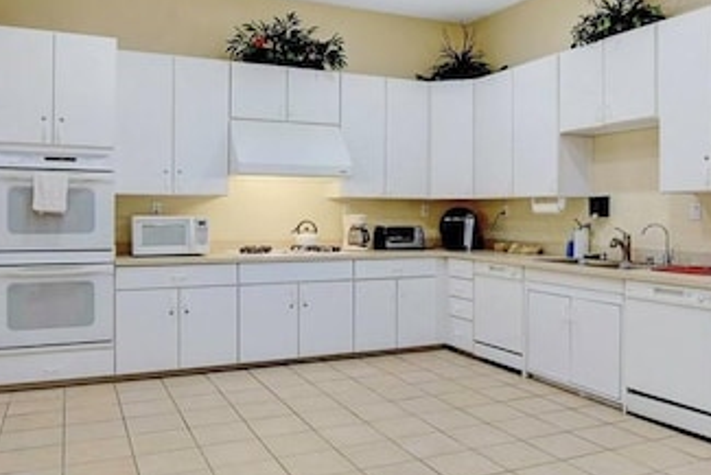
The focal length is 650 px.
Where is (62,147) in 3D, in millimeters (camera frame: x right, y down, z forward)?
(-1950, -610, 4439)

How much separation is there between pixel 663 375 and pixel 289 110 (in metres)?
3.30

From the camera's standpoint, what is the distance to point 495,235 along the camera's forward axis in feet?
19.3

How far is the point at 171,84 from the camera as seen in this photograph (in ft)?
16.0

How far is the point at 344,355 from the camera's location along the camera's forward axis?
17.3ft

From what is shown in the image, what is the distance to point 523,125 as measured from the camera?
4963mm

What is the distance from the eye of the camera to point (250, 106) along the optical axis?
5103mm

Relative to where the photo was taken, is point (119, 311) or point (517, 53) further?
point (517, 53)

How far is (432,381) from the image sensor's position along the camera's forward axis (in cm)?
456

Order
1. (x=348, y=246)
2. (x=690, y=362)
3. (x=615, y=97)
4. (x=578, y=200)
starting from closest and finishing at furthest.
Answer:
(x=690, y=362), (x=615, y=97), (x=578, y=200), (x=348, y=246)

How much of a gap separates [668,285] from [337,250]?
2.79 metres

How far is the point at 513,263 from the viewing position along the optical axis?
15.3ft

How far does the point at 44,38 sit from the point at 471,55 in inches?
142

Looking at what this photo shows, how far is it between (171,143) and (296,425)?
237 cm

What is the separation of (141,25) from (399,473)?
394 centimetres

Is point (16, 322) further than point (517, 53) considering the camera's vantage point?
No

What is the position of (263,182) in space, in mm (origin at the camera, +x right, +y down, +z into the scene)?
(-763, -473, 5545)

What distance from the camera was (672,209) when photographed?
162 inches

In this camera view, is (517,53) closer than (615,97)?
No

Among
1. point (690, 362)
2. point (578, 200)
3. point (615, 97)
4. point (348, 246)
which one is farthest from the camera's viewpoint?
point (348, 246)

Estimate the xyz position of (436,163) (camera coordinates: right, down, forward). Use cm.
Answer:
(73, -67, 575)

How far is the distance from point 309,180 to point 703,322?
11.2 feet

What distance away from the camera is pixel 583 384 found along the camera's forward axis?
4.10m
